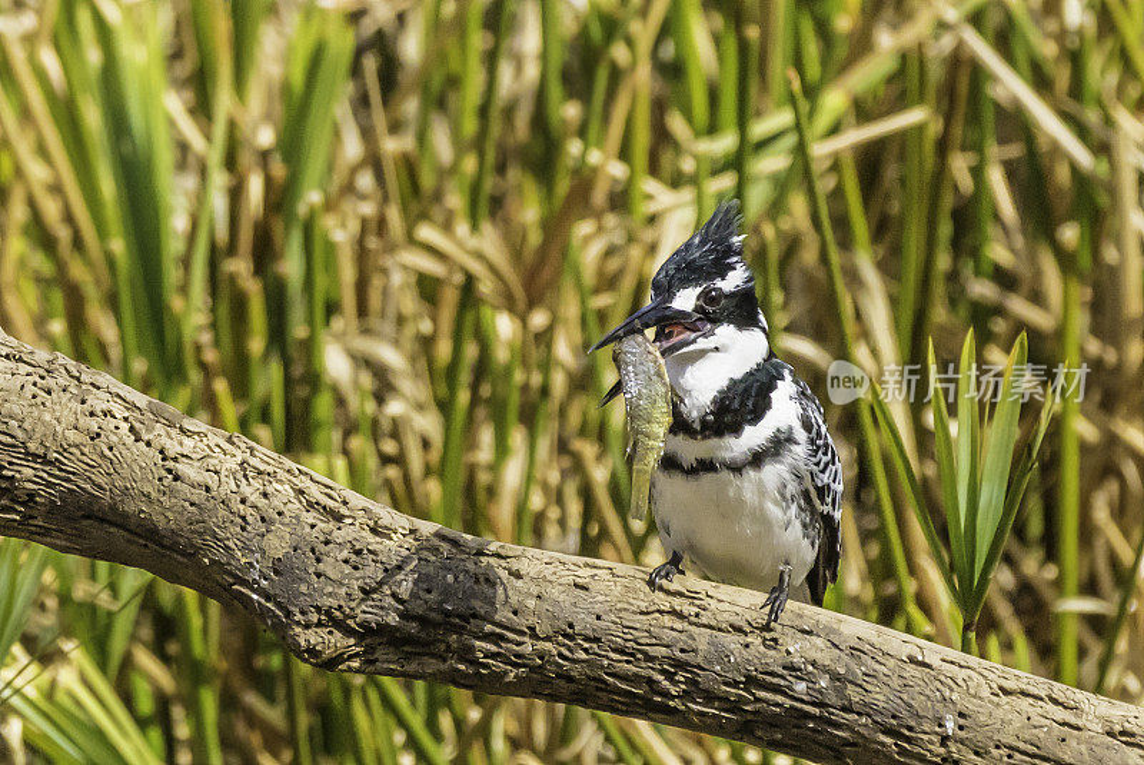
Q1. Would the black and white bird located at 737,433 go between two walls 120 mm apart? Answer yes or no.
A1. yes

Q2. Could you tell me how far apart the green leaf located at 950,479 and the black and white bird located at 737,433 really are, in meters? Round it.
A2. 0.11 m

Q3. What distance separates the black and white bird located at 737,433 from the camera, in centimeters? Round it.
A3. 85 cm

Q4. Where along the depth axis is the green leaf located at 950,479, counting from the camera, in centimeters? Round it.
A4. 78 cm

